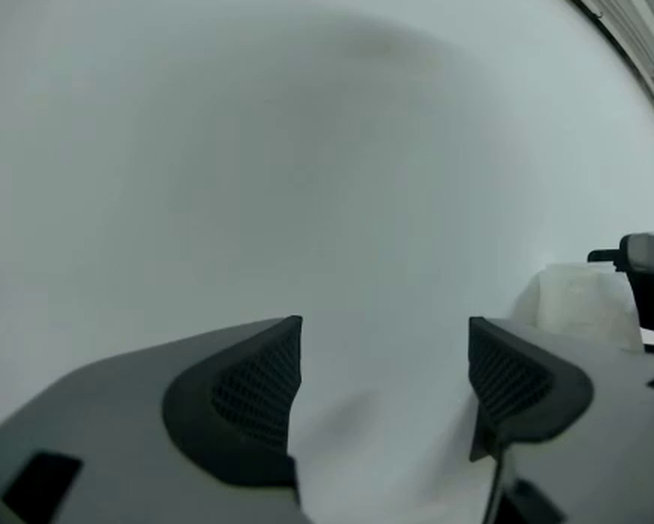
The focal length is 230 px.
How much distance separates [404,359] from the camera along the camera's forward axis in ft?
0.506

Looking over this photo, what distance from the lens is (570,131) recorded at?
0.558 feet

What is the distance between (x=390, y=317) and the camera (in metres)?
0.154

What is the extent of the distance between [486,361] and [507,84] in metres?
0.321

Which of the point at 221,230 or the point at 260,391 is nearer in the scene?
the point at 260,391

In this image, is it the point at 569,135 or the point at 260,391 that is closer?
the point at 260,391

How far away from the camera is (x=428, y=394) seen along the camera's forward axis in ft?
0.509

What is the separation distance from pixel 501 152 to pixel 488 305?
154 mm

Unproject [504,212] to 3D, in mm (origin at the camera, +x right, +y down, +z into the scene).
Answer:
(161, -40, 162)

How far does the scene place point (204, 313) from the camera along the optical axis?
0.146 metres

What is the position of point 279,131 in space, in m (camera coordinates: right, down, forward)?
(-0.038, -0.092, 0.150)

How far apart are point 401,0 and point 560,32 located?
512 millimetres

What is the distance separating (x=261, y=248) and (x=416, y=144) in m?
0.142

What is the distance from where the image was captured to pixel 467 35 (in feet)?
0.538

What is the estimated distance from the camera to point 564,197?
17.0 centimetres

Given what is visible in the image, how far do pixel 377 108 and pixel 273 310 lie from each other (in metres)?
0.171

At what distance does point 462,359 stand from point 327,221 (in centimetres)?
14.9

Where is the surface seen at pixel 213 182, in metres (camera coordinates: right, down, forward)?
(-0.079, -0.050, 0.146)

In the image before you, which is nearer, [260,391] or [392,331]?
[260,391]

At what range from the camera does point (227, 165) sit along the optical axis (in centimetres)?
14.7

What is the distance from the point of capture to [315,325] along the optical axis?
0.151 m
